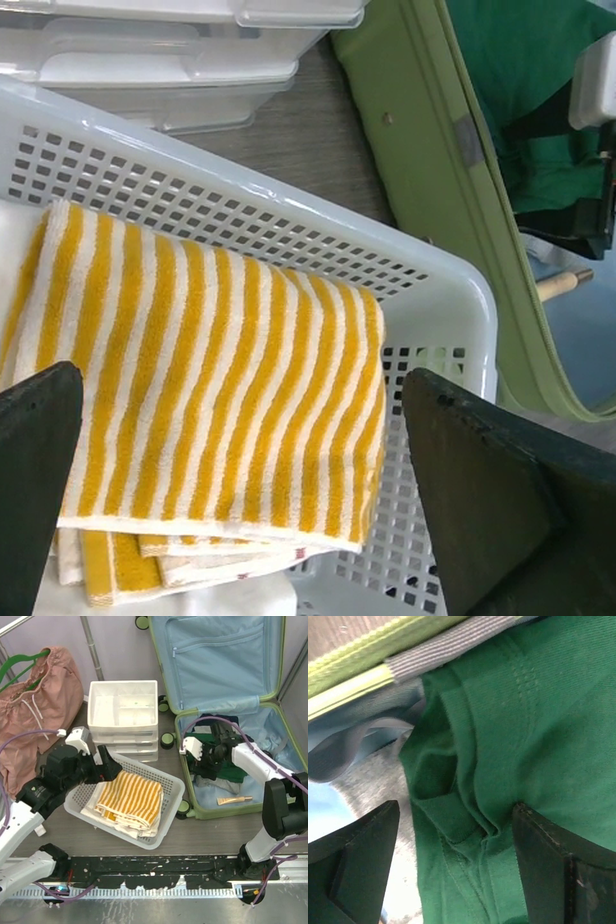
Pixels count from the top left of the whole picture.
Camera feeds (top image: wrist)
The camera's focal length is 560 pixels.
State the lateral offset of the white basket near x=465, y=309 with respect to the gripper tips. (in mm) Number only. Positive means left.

-141

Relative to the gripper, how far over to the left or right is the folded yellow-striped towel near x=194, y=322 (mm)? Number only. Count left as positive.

25

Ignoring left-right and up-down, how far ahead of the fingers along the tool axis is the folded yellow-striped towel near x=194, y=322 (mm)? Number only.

89

